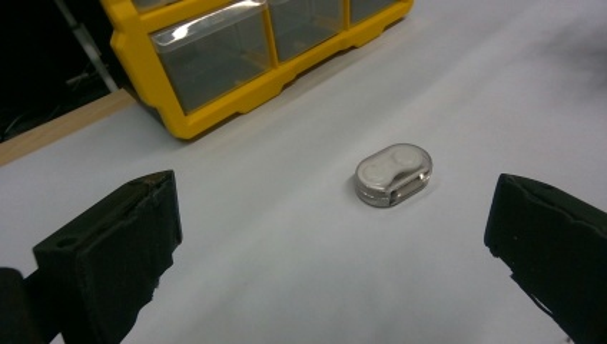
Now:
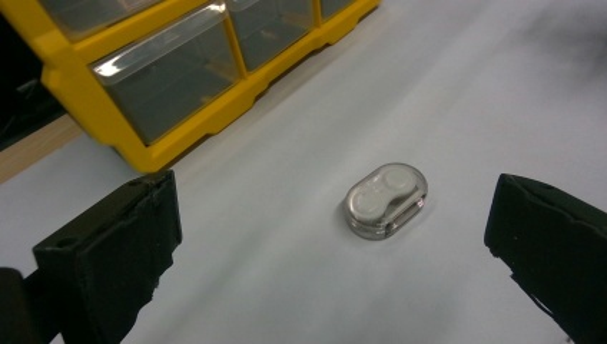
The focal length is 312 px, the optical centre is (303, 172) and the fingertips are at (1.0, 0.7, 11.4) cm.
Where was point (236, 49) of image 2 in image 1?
[271, 40]
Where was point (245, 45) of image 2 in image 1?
[279, 39]
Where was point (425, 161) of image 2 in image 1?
[435, 146]
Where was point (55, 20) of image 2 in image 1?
out of view
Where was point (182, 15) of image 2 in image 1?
[229, 2]
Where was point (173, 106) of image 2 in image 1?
[211, 83]
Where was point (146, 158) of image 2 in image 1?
[183, 125]
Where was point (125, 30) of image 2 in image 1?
[181, 9]
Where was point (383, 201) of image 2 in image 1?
[390, 174]
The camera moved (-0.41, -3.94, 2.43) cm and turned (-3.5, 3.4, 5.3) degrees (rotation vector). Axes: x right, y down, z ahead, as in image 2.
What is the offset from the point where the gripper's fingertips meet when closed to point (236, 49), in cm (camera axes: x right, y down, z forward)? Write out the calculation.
Match in image 1: (271, 40)
Lens distortion: small
Corrected for the turn = (271, 40) rotated by (3.5, -3.4, -5.3) degrees = (238, 20)
Disparity in y = 20 − 49 = -29 px
Pixels from centre = 20 − 172 = -152 px
Depth = (focal length × move down − pixels from centre × move ahead) / disparity = (312 × (-3.94) − (-152) × 2.43) / (-29) = (-1229.28 − (-369.36)) / (-29) = -859.92 / (-29) = 29.7 cm
Right of the camera = (x − centre x) × depth / focal length = (236 − 303) × 29.7 / 312 = -6.4 cm
Down from the camera = (y − centre y) × depth / focal length = (49 − 172) × 29.7 / 312 = -11.7 cm
From the fingertips = (right, down, depth) − fingertips = (-6.4, -11.7, 29.7) − (1.0, 0.7, 11.4) = (-7.4, -12.4, 18.3) cm
Between the fingers? no
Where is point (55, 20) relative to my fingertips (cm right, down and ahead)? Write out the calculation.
Match in image 1: out of view, so can't triangulate
Depth ≈ 18.7 cm
Right of the camera ≈ -15.1 cm
Down from the camera ≈ -9.2 cm
From the fingertips = (right, down, depth) − fingertips = (-15.1, -9.2, 18.7) − (1.0, 0.7, 11.4) = (-16.1, -9.9, 7.3) cm
Between the fingers? no
